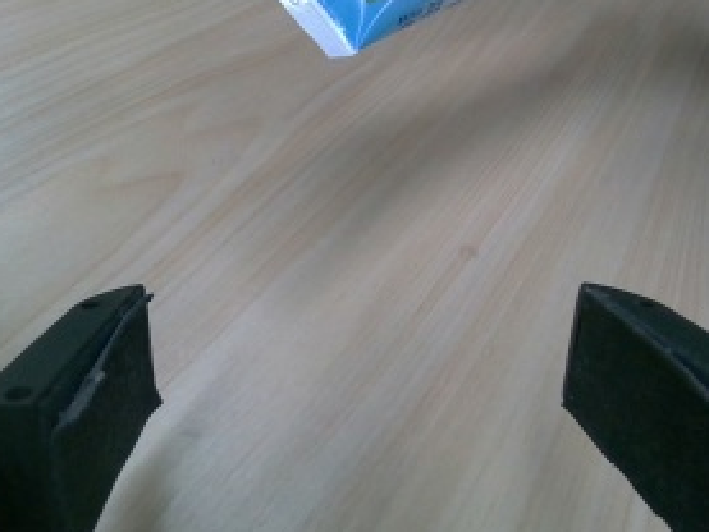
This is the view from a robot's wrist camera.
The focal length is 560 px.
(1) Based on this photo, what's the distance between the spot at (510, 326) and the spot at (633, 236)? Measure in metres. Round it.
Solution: 0.07 m
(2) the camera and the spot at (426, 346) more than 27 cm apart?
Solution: no
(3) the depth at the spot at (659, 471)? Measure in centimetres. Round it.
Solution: 8 cm
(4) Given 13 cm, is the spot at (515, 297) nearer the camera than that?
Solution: no
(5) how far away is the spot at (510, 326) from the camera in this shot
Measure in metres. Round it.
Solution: 0.16 m
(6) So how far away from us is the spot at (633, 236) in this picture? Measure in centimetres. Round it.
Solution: 20 cm
